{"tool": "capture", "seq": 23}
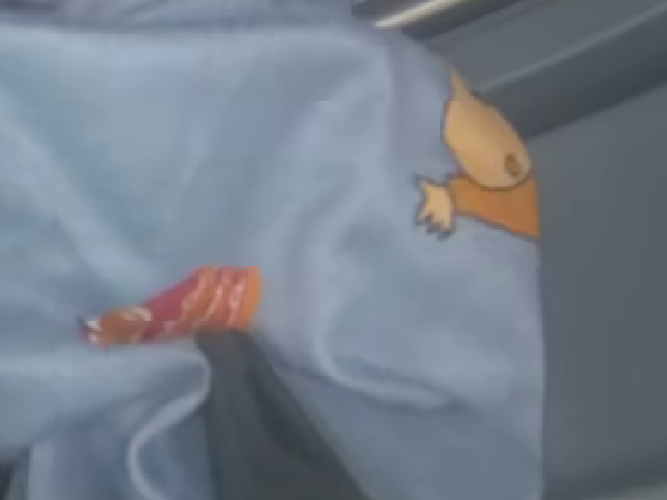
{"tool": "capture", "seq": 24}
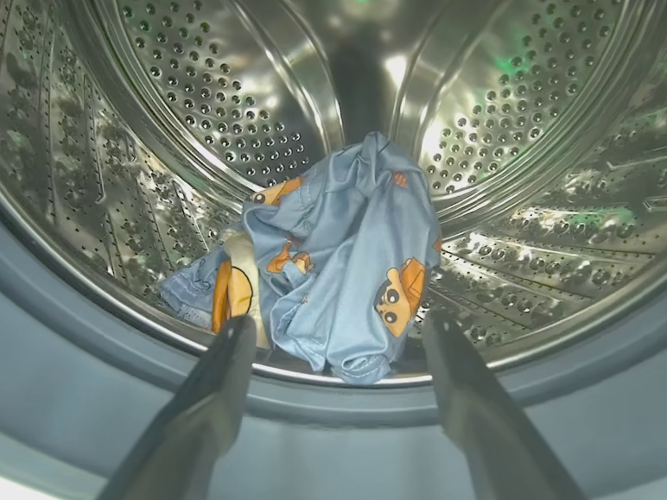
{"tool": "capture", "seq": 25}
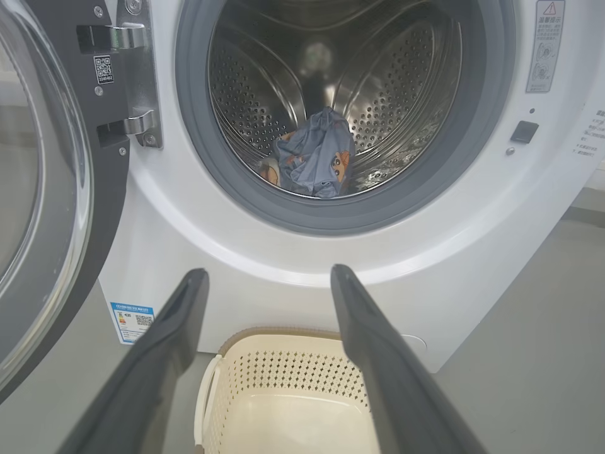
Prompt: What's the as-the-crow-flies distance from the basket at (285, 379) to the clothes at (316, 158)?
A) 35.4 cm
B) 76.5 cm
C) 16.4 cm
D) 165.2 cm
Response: A

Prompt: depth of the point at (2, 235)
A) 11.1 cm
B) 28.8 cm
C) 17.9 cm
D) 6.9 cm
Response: C

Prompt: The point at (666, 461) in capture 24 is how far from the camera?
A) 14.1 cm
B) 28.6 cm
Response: A

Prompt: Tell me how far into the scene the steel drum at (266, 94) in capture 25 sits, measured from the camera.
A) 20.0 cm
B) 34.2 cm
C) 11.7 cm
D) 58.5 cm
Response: D

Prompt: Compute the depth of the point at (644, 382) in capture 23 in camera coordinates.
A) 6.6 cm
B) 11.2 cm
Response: B

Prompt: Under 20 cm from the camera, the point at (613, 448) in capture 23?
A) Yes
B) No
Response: A

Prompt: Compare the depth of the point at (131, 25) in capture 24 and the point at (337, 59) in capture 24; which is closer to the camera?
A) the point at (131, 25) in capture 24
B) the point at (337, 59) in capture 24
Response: A

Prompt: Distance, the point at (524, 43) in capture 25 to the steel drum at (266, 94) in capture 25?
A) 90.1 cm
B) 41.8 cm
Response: B

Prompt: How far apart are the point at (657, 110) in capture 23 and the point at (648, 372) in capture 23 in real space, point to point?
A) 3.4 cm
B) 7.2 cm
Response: A

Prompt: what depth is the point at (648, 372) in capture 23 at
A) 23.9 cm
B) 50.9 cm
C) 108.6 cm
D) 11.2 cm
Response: D

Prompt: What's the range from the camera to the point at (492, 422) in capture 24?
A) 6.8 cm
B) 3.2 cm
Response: A

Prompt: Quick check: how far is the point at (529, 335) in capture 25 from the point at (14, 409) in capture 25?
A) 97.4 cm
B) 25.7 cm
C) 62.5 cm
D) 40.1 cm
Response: A

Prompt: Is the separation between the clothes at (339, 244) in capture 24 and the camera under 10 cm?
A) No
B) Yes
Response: A

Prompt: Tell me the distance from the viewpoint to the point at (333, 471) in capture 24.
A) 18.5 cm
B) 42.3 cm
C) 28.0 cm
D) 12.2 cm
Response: A

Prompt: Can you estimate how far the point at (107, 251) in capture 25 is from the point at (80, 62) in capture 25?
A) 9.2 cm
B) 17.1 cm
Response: B

